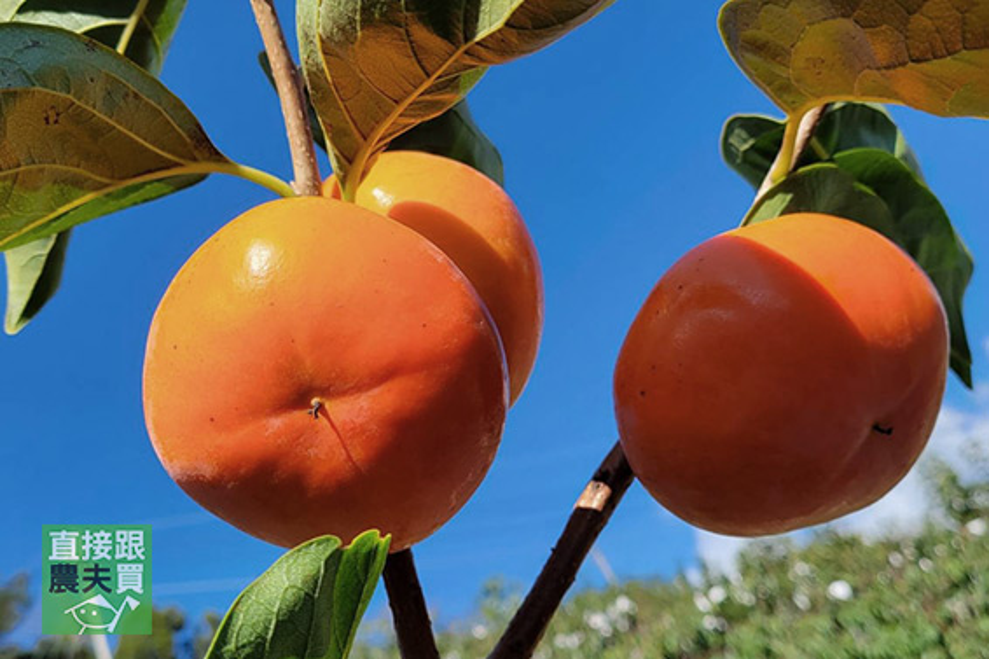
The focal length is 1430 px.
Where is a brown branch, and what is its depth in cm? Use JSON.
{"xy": [409, 607], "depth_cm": 34.3}
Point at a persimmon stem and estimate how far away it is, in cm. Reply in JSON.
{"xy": [788, 151], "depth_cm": 41.5}
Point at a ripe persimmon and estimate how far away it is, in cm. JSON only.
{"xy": [325, 376], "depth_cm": 31.3}
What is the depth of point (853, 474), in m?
0.371
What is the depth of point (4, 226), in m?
0.358
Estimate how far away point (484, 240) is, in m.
0.360
